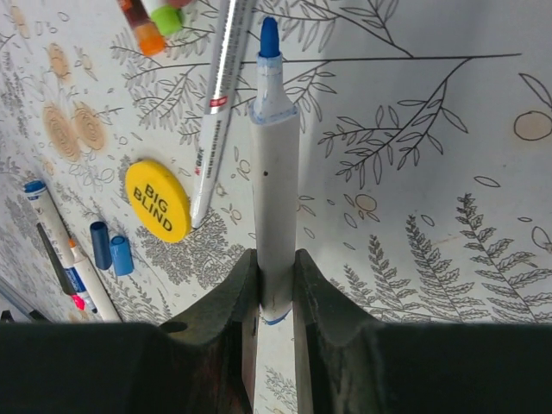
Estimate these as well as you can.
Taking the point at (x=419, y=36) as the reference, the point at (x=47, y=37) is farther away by 0.11m.
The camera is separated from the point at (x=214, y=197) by 0.19m.
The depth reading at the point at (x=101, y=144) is 0.23m.
